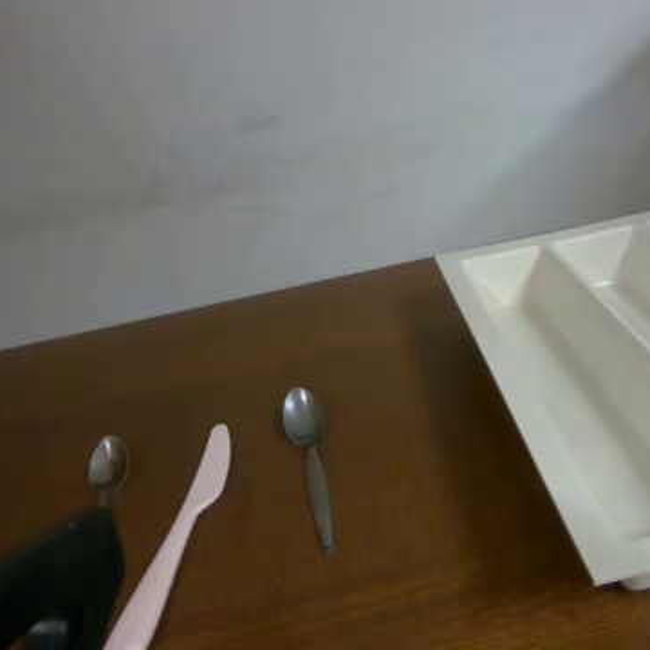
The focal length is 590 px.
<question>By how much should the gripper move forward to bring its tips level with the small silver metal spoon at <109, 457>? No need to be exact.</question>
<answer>0.25 m.</answer>
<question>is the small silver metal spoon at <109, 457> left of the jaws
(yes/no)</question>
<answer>Yes.</answer>
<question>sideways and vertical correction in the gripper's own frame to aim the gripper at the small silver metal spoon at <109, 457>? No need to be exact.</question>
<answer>Left 0.20 m and down 0.18 m.</answer>
